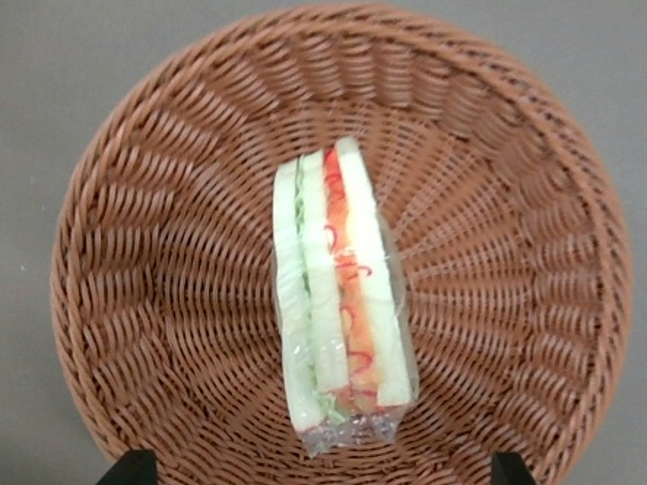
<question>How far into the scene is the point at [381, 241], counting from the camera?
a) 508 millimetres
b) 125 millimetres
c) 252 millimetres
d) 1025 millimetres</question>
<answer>c</answer>
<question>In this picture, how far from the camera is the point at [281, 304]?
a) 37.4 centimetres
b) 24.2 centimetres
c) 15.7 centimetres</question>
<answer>b</answer>
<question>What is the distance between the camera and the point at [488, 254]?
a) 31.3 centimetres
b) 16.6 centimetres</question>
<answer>a</answer>
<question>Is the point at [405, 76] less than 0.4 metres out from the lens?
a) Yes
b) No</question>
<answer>a</answer>
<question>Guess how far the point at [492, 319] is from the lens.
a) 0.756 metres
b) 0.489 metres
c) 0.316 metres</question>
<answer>c</answer>
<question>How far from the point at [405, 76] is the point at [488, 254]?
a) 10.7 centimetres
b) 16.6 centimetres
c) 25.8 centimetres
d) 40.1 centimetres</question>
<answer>a</answer>
